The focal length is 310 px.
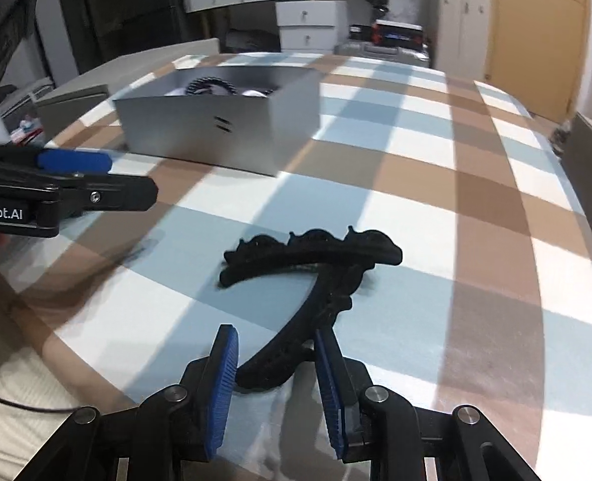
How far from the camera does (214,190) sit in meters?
0.226

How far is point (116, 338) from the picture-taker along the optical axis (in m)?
0.137

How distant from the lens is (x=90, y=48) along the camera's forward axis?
6.062 ft

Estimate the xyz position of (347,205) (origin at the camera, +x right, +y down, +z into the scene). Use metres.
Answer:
(0.035, -0.024, 0.206)

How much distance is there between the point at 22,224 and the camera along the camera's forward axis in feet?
0.268

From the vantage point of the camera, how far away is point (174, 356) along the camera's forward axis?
0.431ft

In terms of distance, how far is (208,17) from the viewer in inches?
65.89

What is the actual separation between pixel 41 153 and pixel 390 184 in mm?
255

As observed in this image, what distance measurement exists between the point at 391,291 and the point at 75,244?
0.222 meters

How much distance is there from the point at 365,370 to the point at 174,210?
17.7cm

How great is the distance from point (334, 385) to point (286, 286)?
0.084 m

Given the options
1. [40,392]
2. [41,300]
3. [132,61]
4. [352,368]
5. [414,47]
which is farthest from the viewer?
[414,47]

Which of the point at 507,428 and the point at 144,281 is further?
the point at 144,281

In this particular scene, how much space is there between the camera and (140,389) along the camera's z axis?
0.118m

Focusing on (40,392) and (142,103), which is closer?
(40,392)

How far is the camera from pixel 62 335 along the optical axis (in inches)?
5.34

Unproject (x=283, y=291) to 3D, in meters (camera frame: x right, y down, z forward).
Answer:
(-0.006, 0.026, 0.158)

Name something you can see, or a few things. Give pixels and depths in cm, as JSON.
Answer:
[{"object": "checked worktop", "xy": [444, 207], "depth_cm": 20.2}, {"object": "black hair clip", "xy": [324, 302], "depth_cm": 14.1}, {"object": "grey box", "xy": [219, 132], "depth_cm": 22.6}]
